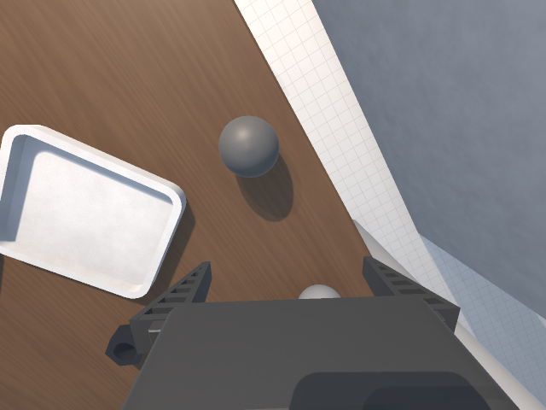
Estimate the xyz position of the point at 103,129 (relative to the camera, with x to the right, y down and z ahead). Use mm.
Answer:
(-129, -57, 194)

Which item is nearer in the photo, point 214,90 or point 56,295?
point 214,90

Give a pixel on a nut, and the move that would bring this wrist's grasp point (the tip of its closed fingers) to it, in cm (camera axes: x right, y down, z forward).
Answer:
(123, 350), offset (-15.3, 10.2, 9.0)

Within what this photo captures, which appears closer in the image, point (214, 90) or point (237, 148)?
point (237, 148)

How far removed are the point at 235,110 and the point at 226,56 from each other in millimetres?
37

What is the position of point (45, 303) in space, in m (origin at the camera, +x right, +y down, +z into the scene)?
(-0.210, 0.091, 0.236)

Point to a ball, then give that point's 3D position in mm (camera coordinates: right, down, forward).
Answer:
[248, 146], at (-15, -37, 161)

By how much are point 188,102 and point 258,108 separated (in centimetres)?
5.2

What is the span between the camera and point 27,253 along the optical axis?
20.9 centimetres

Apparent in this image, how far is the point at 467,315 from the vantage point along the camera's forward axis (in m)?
1.26

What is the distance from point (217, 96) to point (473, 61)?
461 millimetres

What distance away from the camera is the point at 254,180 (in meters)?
0.21

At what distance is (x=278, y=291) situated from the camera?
0.24m

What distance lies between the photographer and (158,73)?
7.26 inches

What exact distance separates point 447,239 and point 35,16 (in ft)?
3.49

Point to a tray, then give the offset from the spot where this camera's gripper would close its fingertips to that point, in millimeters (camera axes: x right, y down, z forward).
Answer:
[84,211], offset (-164, -33, 54)

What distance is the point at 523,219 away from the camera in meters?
0.51

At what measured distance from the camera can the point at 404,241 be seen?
1.12 m

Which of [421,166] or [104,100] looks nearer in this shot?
[104,100]

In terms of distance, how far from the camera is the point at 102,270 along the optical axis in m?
0.23
